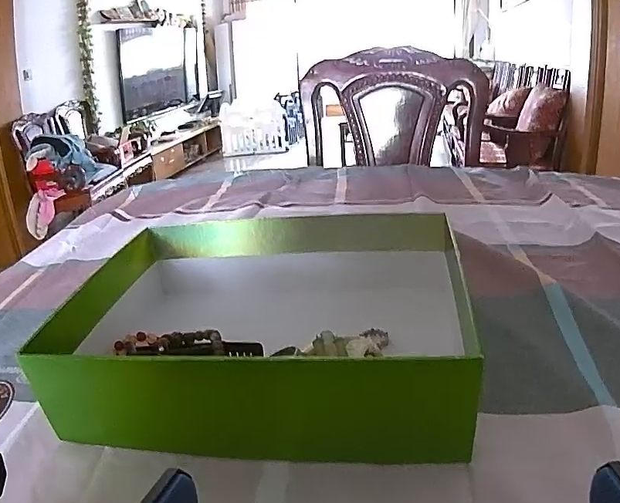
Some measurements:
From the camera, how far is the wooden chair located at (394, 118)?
111 centimeters
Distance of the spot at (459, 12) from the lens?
521 centimeters
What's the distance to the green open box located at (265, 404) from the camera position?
23 centimeters
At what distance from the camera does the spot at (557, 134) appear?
239 centimeters
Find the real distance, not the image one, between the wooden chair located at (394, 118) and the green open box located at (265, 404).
99 centimeters
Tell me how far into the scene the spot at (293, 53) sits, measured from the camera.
576 centimeters
